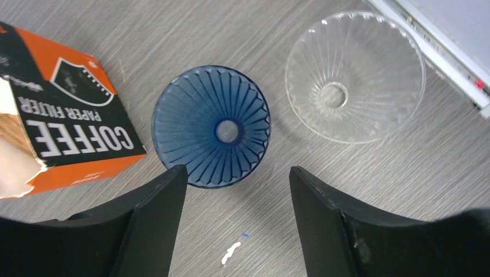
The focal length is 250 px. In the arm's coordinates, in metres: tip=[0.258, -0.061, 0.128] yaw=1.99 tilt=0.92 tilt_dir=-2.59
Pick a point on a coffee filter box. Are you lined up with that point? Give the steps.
Coffee filter box: at (70, 142)
Spot straight below the gripper: (247, 167)
Error right in the image ≈ -0.131 m
Error up in the image ≈ 0.019 m
Image right, in the arm's axes = (cos(yaw), sin(yaw)) = (cos(1.99), sin(1.99)) = (-0.407, 0.913)
Image up, in the arm's axes = (-sin(yaw), cos(yaw)) = (-0.913, -0.407)
Move = error right · image right + error up · image up = -0.131 · (-0.407, 0.913) + 0.019 · (-0.913, -0.407) = (0.036, -0.127) m
New position = tip + move = (0.258, -0.061) + (0.036, -0.127) = (0.294, -0.188) m
Distance to move = √(0.036² + (-0.127)²) = 0.132 m
Lined up (within 0.02 m)? 0.132 ≥ 0.02, so no
